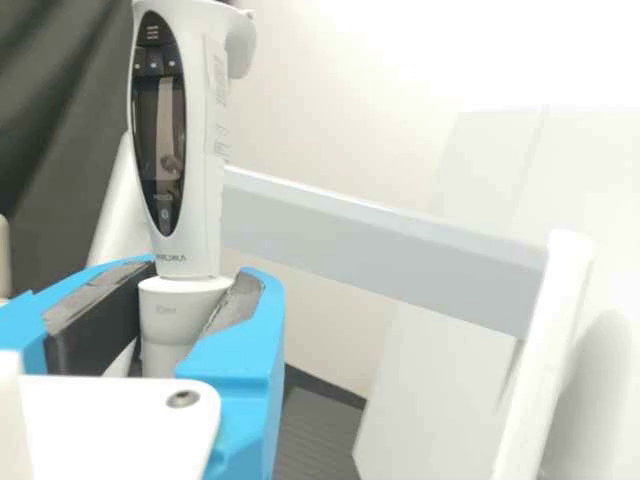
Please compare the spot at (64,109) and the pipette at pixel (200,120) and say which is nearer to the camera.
the pipette at pixel (200,120)
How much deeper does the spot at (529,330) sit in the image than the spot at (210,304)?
112 millimeters
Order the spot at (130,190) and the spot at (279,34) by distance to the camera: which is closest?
the spot at (130,190)
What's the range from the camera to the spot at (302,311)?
1150 millimeters
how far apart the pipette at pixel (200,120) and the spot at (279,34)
1094 millimeters
